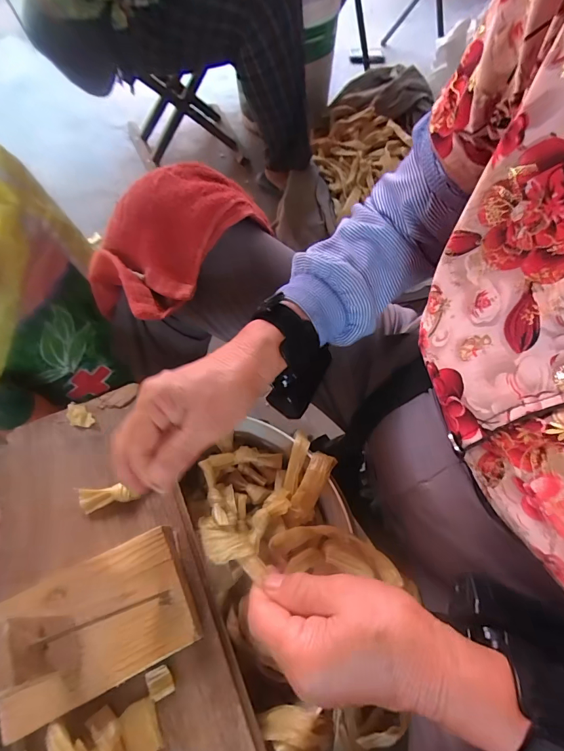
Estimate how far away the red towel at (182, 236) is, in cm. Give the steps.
Endpoints: (96, 304), (241, 187)
Real size ≈ 18.4 cm
Size in the image = √((241 − 96)² + (304 − 187)²) = 186 px
Focal length ≈ 370 px
Depth = focal length × real size ÷ size in the image = 370 × 18.4 ÷ 186 = 36.6 cm
